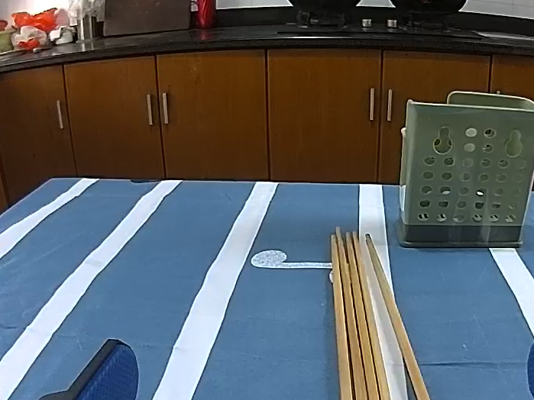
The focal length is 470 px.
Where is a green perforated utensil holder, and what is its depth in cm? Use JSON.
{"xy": [472, 146], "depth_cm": 41.5}
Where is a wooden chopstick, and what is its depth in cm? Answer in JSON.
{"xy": [383, 283], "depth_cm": 39.3}
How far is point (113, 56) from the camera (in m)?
1.447
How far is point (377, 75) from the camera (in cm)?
151.4
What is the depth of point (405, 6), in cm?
166.0
